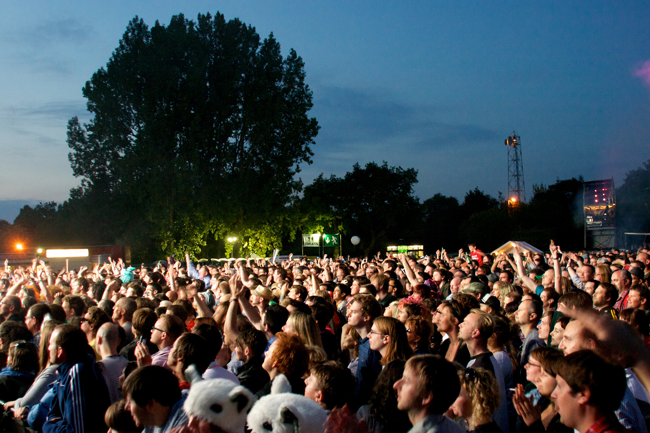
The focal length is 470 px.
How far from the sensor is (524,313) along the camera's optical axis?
4695 mm

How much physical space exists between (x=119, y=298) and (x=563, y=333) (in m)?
5.45

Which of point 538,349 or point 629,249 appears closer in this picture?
point 538,349

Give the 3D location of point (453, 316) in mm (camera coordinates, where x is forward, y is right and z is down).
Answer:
(4668, 1280, 993)

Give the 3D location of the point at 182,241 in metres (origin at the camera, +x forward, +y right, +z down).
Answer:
(27.02, -8.22, 1.41)

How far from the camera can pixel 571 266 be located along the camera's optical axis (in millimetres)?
10414

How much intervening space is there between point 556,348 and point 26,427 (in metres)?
3.96

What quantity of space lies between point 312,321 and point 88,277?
10340mm

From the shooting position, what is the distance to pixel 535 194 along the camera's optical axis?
207ft

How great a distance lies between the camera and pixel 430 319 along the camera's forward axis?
5023mm

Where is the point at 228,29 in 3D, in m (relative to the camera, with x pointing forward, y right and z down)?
(29.72, -6.11, -11.86)

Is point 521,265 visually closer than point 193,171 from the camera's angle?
Yes

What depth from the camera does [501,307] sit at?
6.09m

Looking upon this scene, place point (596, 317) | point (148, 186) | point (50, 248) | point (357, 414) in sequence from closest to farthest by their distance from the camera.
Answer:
point (596, 317)
point (357, 414)
point (148, 186)
point (50, 248)

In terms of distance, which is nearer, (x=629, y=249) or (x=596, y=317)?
(x=596, y=317)

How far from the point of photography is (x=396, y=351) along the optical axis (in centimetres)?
370

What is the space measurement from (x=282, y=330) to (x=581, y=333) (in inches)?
103

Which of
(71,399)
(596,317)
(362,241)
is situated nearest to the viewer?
(596,317)

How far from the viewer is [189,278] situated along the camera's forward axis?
10.5 metres

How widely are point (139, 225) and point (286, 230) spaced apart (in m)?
9.21

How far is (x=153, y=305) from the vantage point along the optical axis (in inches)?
230

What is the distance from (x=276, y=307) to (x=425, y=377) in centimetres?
264

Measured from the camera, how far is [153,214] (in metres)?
26.7
